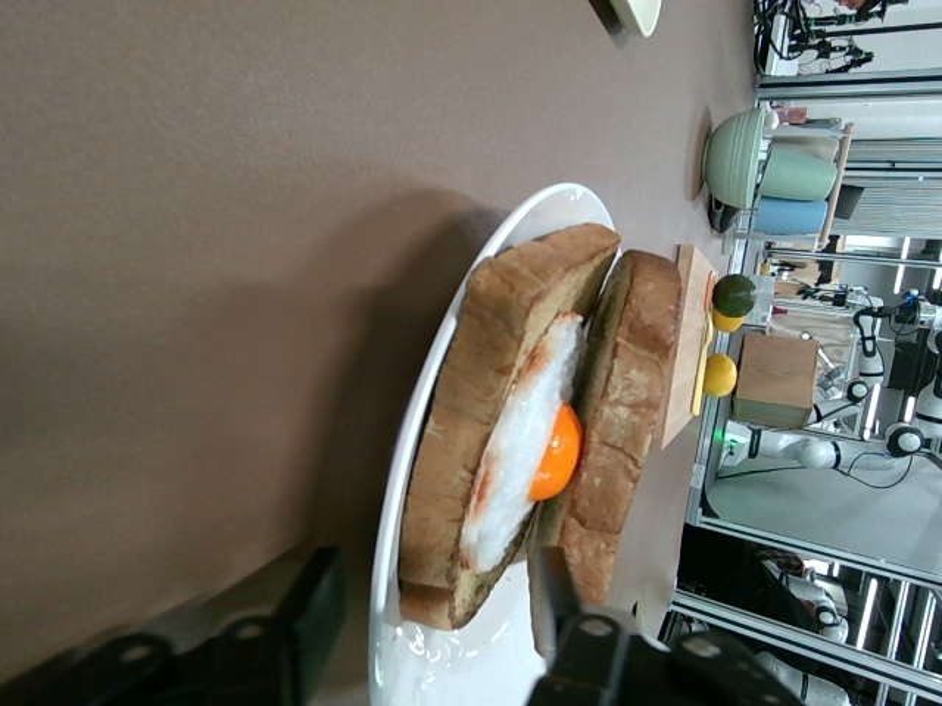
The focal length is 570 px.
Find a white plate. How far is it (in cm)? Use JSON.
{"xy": [482, 662], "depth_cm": 23.2}
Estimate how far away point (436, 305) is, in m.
0.20
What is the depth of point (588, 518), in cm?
18.0
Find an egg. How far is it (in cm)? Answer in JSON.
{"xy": [518, 444], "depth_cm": 15.7}
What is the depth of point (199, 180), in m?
0.11
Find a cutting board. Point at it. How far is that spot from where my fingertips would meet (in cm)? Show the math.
Where the fingertips would meet: at (440, 574), depth ≈ 16.4 cm
Cutting board: at (695, 268), depth ≈ 67.6 cm
Ahead = object depth − fingertip depth = 67.6 − 16.4 = 51.2 cm
Right of the fingertips ≈ 27.2 cm
Down from the fingertips ≈ -17.1 cm
Straight-line distance = √(ahead² + right² + down²) = √(51.2² + 27.2² + (-17.1)²) = 60.4 cm
